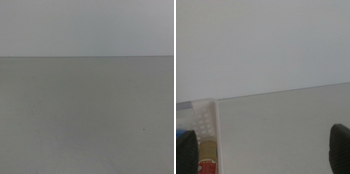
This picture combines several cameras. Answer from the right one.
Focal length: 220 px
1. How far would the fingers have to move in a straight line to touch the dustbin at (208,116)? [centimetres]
Around 39.1 cm
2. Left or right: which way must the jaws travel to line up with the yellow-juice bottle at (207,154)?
Left
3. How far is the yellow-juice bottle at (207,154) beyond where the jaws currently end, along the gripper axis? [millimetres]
Around 289 mm
